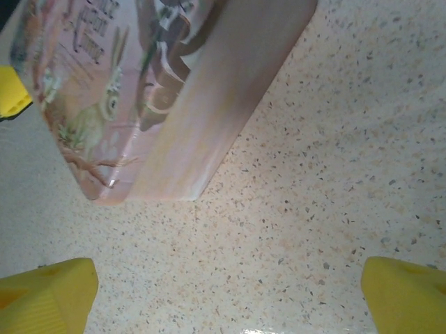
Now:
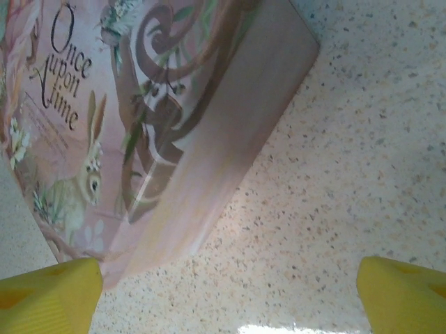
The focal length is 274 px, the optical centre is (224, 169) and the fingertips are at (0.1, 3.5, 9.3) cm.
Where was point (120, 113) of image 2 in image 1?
[140, 38]
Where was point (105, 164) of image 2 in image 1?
[123, 84]
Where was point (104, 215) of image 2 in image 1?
[119, 126]
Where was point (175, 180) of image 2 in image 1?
[182, 100]
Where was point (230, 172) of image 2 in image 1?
[232, 112]
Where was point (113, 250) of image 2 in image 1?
[125, 155]
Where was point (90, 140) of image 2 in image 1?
[113, 67]
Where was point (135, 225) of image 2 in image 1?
[145, 134]
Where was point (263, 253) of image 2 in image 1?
[259, 192]
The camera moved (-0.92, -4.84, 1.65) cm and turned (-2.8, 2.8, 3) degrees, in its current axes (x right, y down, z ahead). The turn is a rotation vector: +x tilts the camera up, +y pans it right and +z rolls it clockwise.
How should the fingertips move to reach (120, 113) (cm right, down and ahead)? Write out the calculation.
Same point in image 1: (140, 38)
Lens distortion: small
With the camera's turn undone = (140, 38) rotated by (2.8, -2.8, -3) degrees = (115, 24)
Disparity in y = 24 - 113 = -89 px
Pixels from centre = 24 - 169 = -145 px
Depth = (focal length · move down - pixels from centre · move ahead) / disparity = (274 · (-4.84) - (-145) · 1.65) / (-89) = (-1326.16 - (-239.25)) / (-89) = -1086.91 / (-89) = 12.2 cm
Right of the camera = (x - centre x) · depth / focal length = (120 - 224) · 12.2 / 274 = -4.6 cm
Down from the camera = (y - centre y) · depth / focal length = (113 - 169) · 12.2 / 274 = -2.5 cm
Offset = (right, down, depth) - fingertips = (-4.6, -2.5, 12.2) - (0.1, 3.5, 9.3) = (-4.7, -6.0, 2.9) cm
Between the fingers? no
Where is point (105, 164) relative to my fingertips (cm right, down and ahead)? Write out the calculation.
Same point in image 1: (123, 84)
Lens distortion: small
With the camera's turn undone = (123, 84) rotated by (2.8, -2.8, -3) degrees = (101, 73)
Disparity in y = 73 - 164 = -91 px
Pixels from centre = 73 - 169 = -96 px
Depth = (focal length · move down - pixels from centre · move ahead) / disparity = (274 · (-4.84) - (-96) · 1.65) / (-91) = (-1326.16 - (-158.4)) / (-91) = -1167.76 / (-91) = 12.8 cm
Right of the camera = (x - centre x) · depth / focal length = (105 - 224) · 12.8 / 274 = -5.6 cm
Down from the camera = (y - centre y) · depth / focal length = (164 - 169) · 12.8 / 274 = -0.2 cm
Offset = (right, down, depth) - fingertips = (-5.6, -0.2, 12.8) - (0.1, 3.5, 9.3) = (-5.7, -3.7, 3.5) cm
Between the fingers? no
